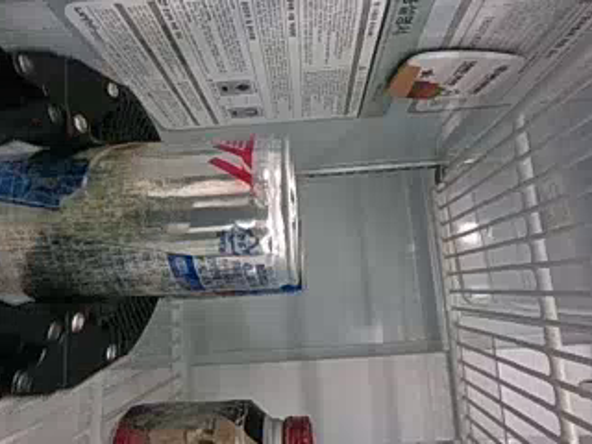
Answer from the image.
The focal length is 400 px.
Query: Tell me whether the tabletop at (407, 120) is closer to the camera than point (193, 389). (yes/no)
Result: I can't see the tabletop here.
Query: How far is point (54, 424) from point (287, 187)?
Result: Approx. 18.4 centimetres
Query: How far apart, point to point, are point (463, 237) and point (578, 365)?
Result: Approx. 16.9 centimetres
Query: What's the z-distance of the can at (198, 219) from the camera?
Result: Approx. 12.7 centimetres
